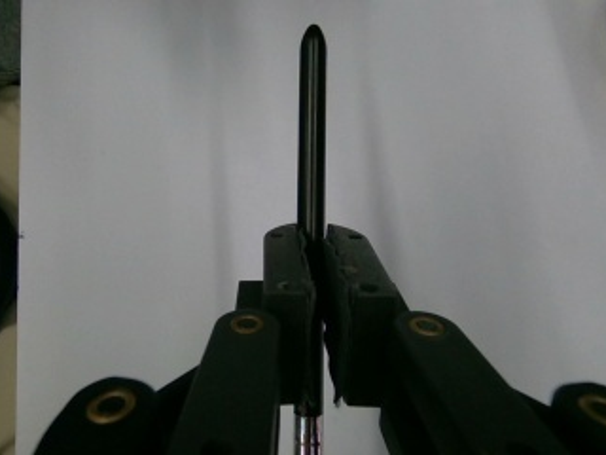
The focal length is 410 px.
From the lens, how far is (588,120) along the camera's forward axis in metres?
0.22

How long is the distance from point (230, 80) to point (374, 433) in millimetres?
188

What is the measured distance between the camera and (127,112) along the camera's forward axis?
21.5cm

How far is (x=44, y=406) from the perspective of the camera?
180 mm

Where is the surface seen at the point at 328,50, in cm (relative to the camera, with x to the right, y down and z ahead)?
(1.3, -9.7, 22.6)

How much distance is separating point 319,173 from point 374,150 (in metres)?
0.13

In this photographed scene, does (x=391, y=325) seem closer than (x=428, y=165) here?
Yes

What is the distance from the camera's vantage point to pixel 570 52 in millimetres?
228

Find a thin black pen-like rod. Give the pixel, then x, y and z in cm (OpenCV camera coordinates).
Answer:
(309, 124), at (0.1, -2.3, 9.2)

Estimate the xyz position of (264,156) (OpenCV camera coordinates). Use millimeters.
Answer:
(-20, -37, 211)

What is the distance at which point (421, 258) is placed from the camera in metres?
0.20

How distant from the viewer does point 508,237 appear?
0.20 meters

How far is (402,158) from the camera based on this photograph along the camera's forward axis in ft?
0.70

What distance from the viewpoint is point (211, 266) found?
0.20m

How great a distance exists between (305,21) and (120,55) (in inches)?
4.17

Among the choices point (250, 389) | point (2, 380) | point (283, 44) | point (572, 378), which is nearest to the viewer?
point (250, 389)

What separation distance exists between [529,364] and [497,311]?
2.6cm
